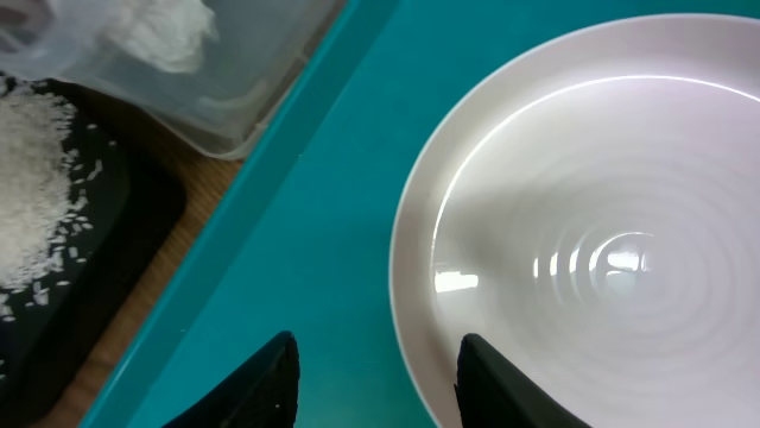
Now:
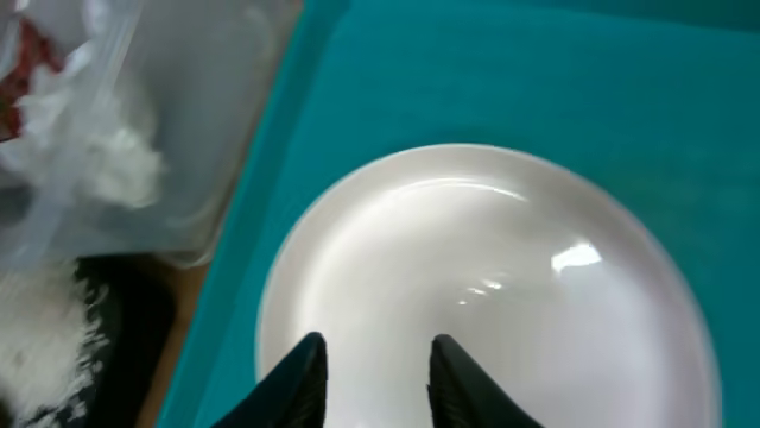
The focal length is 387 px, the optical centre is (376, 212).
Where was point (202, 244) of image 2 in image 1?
[237, 136]
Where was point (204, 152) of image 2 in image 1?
[261, 32]
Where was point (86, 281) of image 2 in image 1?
[74, 152]
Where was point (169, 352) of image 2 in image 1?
[167, 252]
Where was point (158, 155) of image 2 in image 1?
[210, 14]
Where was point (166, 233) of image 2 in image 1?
[196, 114]
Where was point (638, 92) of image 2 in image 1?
out of view
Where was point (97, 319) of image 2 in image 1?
[82, 199]
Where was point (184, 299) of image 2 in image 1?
[198, 195]
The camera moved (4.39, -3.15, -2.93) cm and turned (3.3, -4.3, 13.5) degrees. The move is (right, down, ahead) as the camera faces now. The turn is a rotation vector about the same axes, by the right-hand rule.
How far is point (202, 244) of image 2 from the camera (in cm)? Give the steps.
Match in image 1: (237, 136)
Lens distortion: small
Corrected for the turn = (237, 136) rotated by (-3.3, 4.3, -13.5) degrees = (259, 190)
Shift in x = 259 − 202 = 57 px
Pixels from centre = 259 − 376 = -117 px
Depth = (focal length × move right − pixels from centre × move ahead) / shift = (387 × 4.39 − (-117) × (-2.93)) / 57 = (1698.93 − 342.81) / 57 = 1356.12 / 57 = 23.8 cm
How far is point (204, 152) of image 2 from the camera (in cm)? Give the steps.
Match in image 1: (261, 32)
Lens distortion: small
Corrected for the turn = (261, 32) rotated by (-3.3, 4.3, -13.5) degrees = (260, 89)
Shift in y = 89 − 152 = -63 px
Pixels from centre = 89 − 212 = -123 px
Depth = (focal length × move down − pixels from centre × move ahead) / shift = (387 × (-3.15) − (-123) × (-2.93)) / (-63) = (-1219.05 − 360.39) / (-63) = -1579.44 / (-63) = 25.1 cm
